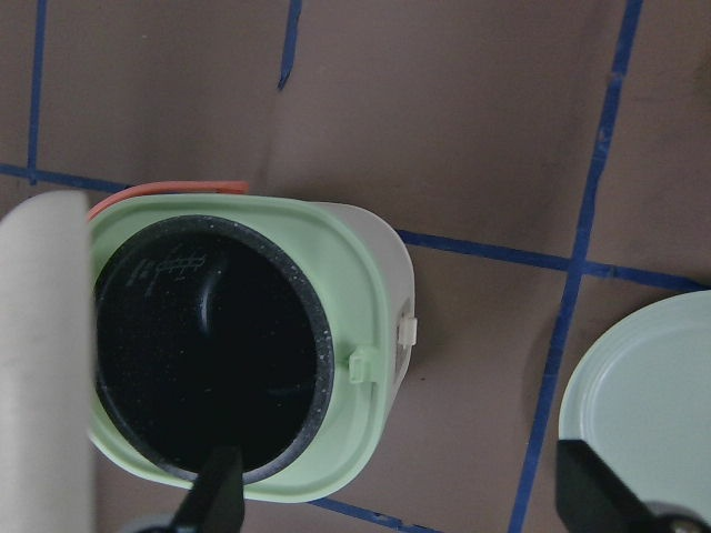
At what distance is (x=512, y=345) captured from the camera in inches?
15.56

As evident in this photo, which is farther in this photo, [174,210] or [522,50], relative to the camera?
[522,50]

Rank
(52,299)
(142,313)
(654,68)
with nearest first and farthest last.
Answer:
(52,299), (142,313), (654,68)

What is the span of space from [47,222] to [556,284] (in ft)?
1.066

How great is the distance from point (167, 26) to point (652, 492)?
53.3 centimetres

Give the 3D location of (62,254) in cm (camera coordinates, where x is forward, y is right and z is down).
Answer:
(21.2, -12.1, -0.5)

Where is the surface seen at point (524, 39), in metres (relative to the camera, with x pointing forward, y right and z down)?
(0.371, 0.120, -0.163)

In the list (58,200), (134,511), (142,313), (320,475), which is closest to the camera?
(58,200)

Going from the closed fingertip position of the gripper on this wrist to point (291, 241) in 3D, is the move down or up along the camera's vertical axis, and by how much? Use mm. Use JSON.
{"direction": "up", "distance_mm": 69}

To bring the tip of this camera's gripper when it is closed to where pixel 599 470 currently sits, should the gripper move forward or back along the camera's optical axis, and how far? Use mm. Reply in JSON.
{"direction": "back", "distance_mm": 34}

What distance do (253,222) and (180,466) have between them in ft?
0.422

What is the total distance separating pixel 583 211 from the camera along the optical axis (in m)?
0.373

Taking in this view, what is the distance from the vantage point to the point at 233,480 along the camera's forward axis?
0.136 meters

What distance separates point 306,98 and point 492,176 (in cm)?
16.1

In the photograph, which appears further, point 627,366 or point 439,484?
point 439,484

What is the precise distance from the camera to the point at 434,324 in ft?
1.339

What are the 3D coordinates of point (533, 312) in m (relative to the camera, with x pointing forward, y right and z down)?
(0.389, 0.132, 0.035)

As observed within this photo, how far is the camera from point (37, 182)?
49.0 cm

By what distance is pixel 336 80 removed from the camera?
40.9cm

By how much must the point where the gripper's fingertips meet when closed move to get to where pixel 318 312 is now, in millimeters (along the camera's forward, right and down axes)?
(72, -30, -37)

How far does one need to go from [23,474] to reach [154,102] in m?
0.349

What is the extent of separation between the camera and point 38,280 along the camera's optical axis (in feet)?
0.666

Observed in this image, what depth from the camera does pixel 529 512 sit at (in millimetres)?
405

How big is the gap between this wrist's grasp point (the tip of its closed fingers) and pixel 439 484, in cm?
29.3

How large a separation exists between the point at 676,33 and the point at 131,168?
0.439 m

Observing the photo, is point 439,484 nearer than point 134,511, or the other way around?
point 439,484

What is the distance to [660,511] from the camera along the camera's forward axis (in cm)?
37.4
